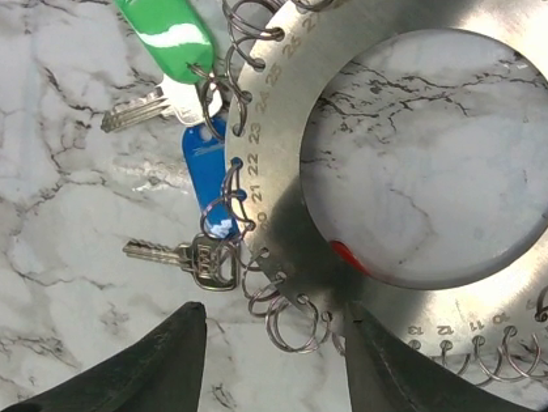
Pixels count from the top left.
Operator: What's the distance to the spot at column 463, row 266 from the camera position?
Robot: about 0.182 metres
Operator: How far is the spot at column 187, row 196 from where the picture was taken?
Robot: about 0.209 metres
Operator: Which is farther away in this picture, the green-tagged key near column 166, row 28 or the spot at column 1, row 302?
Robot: the spot at column 1, row 302
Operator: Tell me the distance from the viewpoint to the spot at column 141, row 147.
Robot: about 0.210 metres
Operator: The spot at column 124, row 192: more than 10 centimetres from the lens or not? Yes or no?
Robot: yes
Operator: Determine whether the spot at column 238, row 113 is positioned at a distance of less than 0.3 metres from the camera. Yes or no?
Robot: yes
